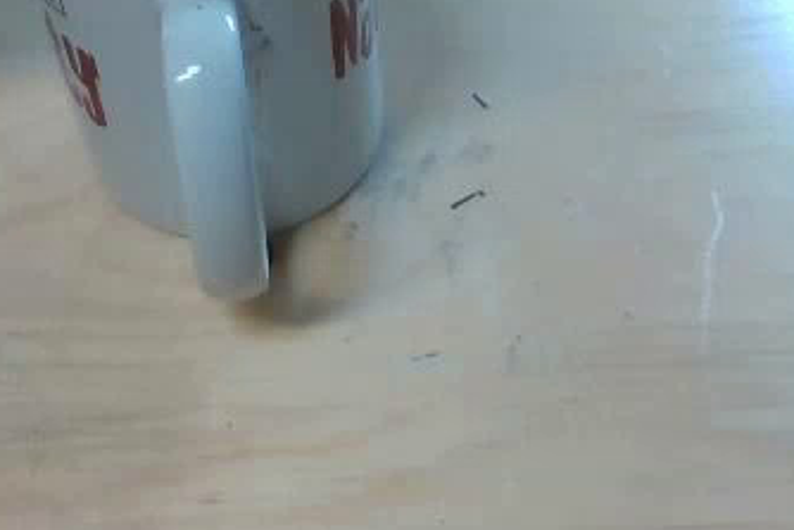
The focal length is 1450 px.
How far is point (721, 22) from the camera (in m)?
0.402
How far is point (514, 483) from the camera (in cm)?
31.9
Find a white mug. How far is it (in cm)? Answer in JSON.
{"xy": [210, 13], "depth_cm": 29.6}
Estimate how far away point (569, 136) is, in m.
0.381
